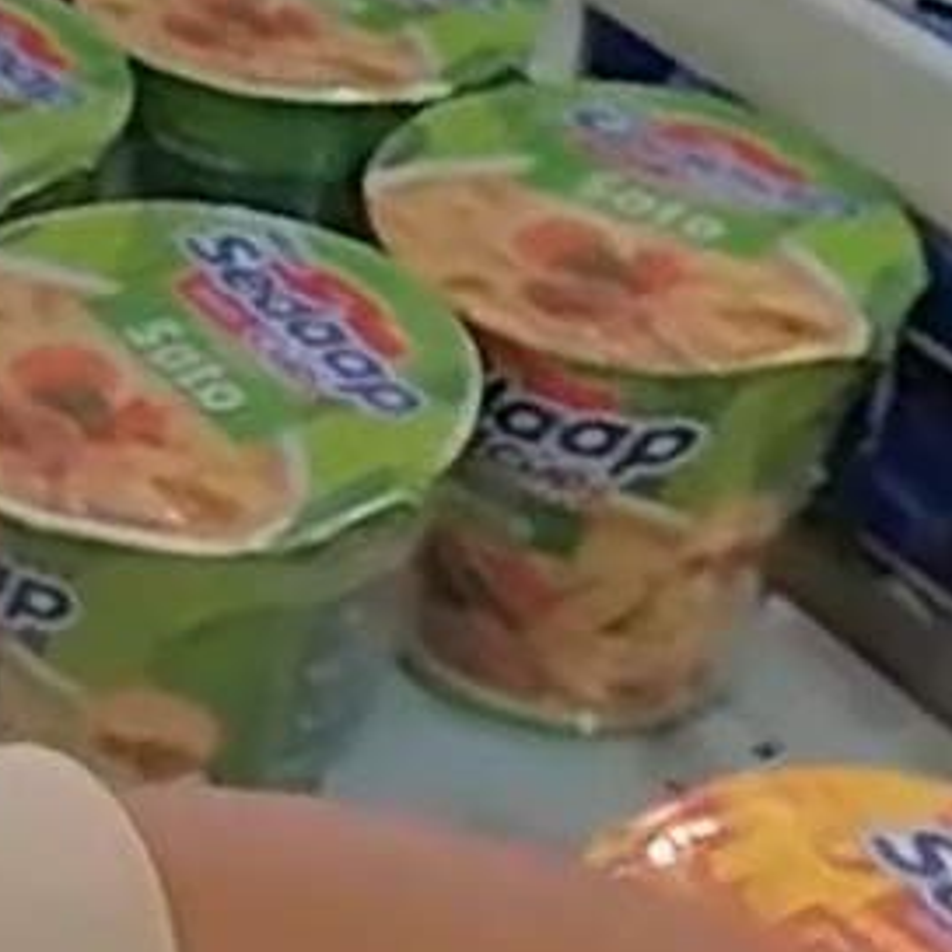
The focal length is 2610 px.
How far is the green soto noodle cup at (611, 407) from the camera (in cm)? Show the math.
Edge pixels: (632, 83), (632, 734)
Physical size ≈ 13.9 cm
Apparent size = 734 − 83 = 651 px
Depth = focal length × physical size / apparent size = 2610 × 13.9 / 651 = 55.7 cm
